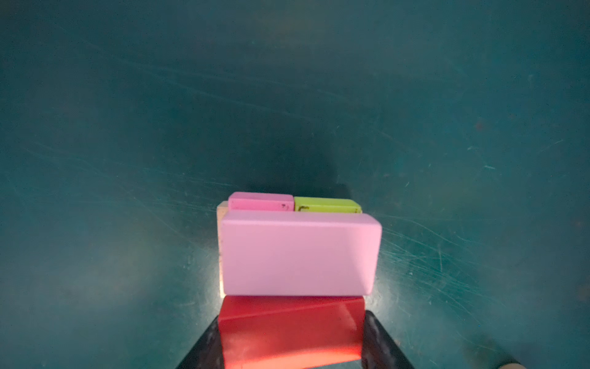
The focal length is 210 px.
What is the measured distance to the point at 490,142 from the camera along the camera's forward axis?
118mm

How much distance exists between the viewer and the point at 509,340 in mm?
151

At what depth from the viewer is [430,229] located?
0.421 feet

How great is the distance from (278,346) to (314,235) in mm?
47

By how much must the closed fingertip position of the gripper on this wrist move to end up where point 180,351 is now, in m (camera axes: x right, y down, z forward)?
(-0.075, 0.045, 0.047)

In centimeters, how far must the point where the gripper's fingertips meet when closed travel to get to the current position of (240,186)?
6.8

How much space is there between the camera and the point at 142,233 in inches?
4.76

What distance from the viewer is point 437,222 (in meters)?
0.127

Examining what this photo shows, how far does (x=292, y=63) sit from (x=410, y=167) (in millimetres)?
84

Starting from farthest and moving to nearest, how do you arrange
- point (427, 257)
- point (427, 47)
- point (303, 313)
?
point (427, 257), point (427, 47), point (303, 313)

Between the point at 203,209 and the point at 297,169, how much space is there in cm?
5.9

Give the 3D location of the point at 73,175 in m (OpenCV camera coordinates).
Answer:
(-0.118, -0.013, 0.112)

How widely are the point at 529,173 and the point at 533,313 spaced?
97mm

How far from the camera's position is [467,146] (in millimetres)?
118

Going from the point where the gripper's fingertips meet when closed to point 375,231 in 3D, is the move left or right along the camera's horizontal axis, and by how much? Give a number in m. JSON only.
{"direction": "right", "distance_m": 0.033}

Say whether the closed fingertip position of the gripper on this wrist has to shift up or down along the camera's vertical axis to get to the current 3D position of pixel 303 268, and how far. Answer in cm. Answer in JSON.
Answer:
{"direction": "up", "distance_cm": 2.6}

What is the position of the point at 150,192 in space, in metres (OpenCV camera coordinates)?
(-0.079, -0.004, 0.116)

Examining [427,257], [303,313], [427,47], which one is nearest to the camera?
[303,313]

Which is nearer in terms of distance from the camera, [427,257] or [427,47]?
[427,47]

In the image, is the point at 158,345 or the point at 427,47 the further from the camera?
the point at 158,345

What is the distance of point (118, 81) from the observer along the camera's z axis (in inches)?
4.05

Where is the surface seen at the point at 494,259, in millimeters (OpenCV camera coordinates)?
(132, 35, 135)

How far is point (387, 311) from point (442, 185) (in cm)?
8.4

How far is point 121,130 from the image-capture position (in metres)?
0.108

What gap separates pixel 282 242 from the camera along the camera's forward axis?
7.7 centimetres

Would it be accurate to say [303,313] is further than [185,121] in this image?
No

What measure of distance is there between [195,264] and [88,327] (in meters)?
0.083
